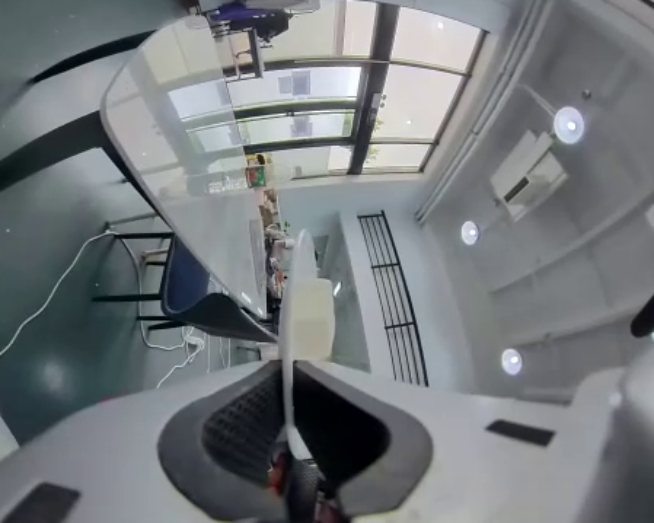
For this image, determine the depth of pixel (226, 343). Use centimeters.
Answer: About 243.2 cm from the camera.
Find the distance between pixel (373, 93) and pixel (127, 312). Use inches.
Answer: I'd say 181.1 in.
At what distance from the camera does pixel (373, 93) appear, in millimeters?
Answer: 3401 mm from the camera.
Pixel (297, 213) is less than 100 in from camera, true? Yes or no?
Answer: no
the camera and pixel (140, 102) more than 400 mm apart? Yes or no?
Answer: no
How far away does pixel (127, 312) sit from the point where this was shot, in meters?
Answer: It's 0.871 m away.
